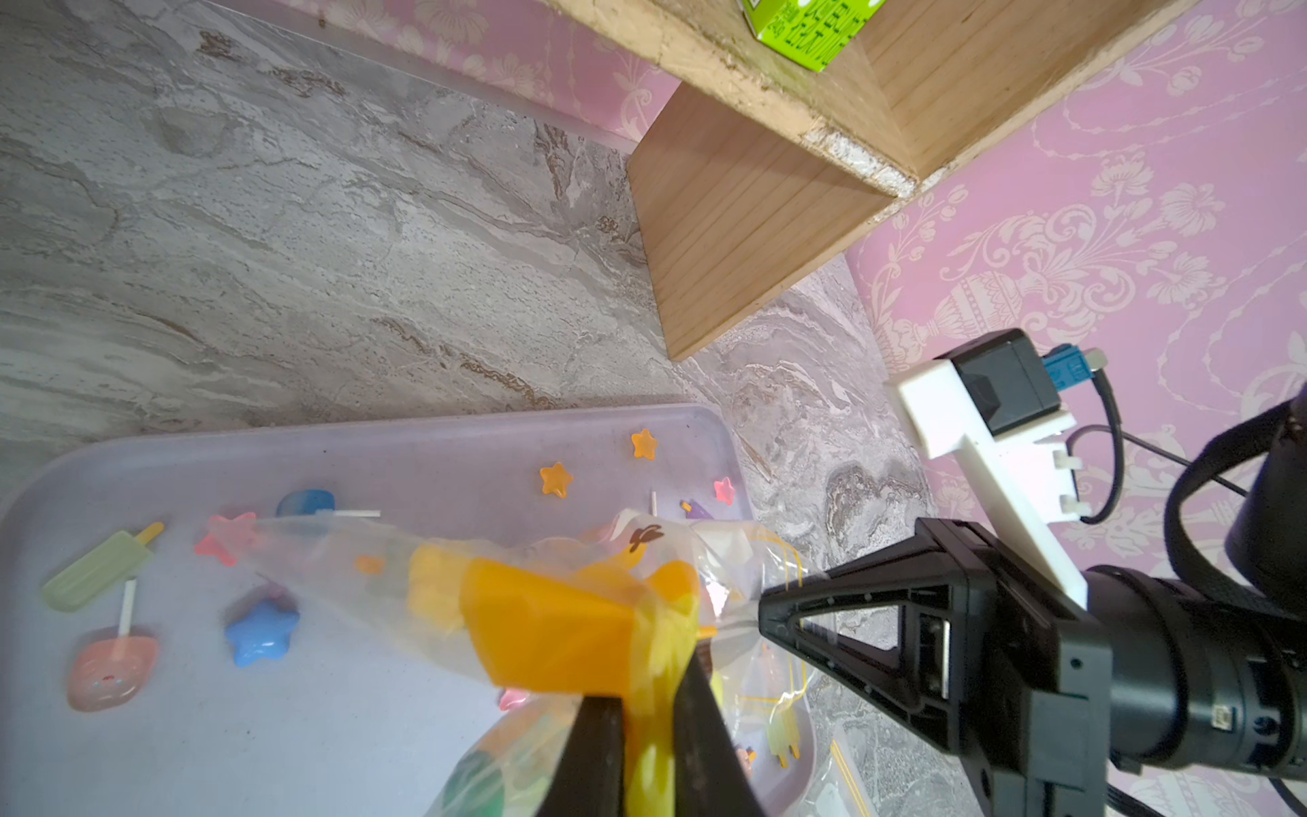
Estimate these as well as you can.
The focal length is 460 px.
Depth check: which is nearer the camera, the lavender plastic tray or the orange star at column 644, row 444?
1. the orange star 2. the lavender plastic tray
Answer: 2
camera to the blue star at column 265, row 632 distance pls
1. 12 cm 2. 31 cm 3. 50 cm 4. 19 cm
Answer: 4
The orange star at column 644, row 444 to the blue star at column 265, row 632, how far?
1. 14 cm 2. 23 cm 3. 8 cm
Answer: 2
